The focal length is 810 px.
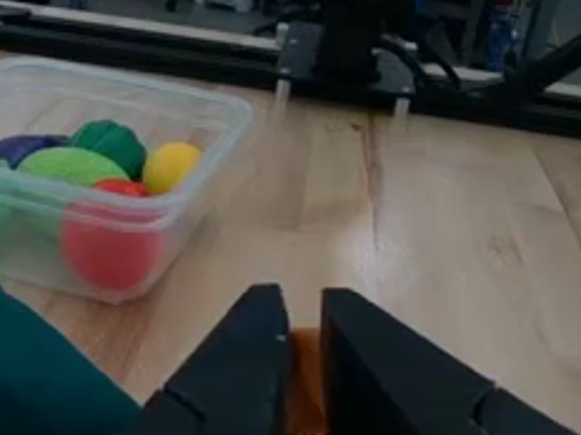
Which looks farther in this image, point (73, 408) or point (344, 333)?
point (73, 408)

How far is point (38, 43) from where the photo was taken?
2.462 feet

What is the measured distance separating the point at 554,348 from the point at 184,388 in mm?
385

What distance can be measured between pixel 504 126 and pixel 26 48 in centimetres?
45.0

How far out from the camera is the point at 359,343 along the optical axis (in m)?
0.087

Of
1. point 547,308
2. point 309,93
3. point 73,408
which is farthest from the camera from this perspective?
point 309,93

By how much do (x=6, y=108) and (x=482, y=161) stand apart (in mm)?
369

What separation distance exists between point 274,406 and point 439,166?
0.577 meters

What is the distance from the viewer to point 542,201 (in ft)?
1.977

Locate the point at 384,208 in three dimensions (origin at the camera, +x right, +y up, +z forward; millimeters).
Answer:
(61, 6, 549)

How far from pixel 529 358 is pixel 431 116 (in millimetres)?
363

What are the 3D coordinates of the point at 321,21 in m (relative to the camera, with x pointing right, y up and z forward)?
(0.027, 0.176, 0.726)

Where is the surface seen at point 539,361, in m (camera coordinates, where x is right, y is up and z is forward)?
(0.122, -0.071, 0.414)

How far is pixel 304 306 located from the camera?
1.400 feet

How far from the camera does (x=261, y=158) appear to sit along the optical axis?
59.4 cm

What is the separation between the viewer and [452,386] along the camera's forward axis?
7.6 cm

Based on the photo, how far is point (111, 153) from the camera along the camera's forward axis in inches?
18.41

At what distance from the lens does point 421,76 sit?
74.3 cm

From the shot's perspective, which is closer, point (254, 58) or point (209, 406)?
point (209, 406)

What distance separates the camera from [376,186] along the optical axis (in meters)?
0.582

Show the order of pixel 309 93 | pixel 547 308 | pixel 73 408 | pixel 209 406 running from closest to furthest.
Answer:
pixel 209 406
pixel 73 408
pixel 547 308
pixel 309 93

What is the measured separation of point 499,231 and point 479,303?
10.2 centimetres

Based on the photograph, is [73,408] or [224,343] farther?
[73,408]
